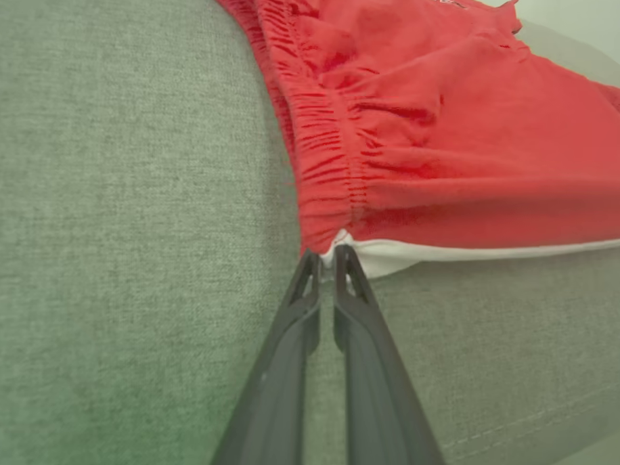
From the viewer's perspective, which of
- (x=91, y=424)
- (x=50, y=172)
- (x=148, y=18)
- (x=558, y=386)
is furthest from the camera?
(x=148, y=18)

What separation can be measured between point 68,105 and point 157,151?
38mm

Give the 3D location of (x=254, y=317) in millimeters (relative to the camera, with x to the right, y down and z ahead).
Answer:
(-18, 28, 109)

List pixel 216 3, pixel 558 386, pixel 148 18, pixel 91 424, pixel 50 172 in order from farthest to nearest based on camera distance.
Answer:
pixel 216 3, pixel 148 18, pixel 558 386, pixel 50 172, pixel 91 424

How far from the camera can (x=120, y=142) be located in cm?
12.5

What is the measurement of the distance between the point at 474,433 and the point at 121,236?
0.144m

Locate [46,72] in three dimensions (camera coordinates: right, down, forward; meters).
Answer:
(-0.104, -0.064, 0.132)

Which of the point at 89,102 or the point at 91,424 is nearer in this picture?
the point at 91,424

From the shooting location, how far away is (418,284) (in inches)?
5.22

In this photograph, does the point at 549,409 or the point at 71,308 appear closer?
the point at 71,308

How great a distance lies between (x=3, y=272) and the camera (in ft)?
0.313

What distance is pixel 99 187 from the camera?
0.376 feet

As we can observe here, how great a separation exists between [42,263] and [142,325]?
3.5cm

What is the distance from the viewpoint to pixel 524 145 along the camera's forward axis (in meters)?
0.185

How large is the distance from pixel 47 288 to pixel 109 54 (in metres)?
0.105

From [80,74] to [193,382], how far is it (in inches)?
5.07

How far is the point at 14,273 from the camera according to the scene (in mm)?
96

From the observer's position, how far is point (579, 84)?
24.5cm

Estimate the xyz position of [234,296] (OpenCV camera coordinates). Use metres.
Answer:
(-0.025, 0.022, 0.111)

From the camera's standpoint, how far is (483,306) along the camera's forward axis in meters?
0.139

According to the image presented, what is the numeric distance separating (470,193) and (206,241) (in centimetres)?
11.0

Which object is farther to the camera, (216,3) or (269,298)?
(216,3)

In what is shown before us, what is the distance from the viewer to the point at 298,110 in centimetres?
13.9
